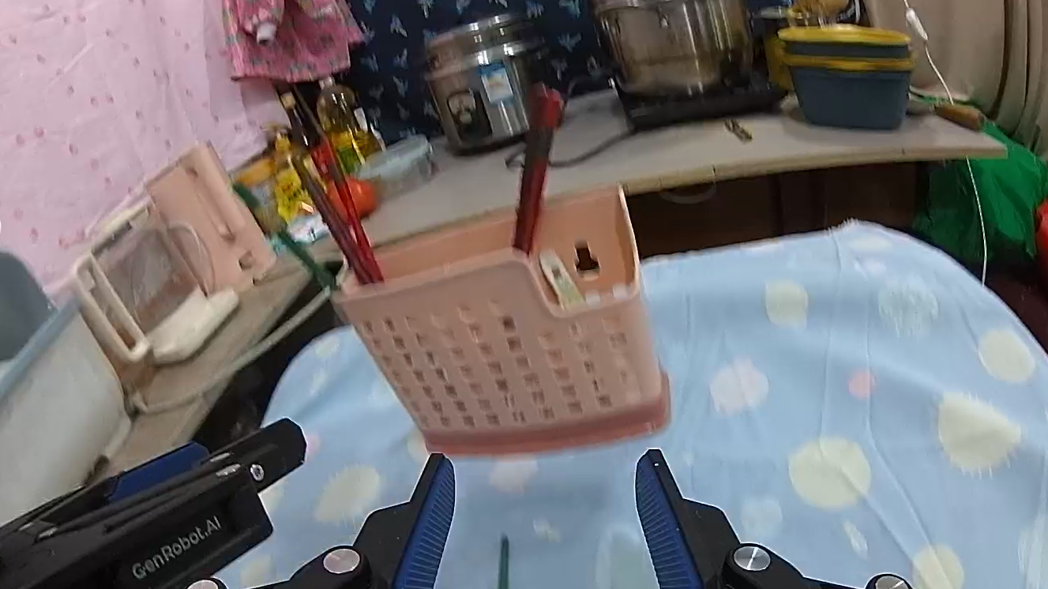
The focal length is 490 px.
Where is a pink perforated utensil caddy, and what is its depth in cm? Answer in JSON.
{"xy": [464, 326], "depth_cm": 27.8}
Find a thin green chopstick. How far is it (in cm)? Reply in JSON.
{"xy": [504, 551], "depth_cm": 27.8}
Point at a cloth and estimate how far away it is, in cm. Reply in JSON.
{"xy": [289, 24], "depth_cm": 87.5}
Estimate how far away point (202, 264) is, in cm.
61.1
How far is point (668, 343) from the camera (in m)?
0.369
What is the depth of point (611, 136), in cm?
76.8
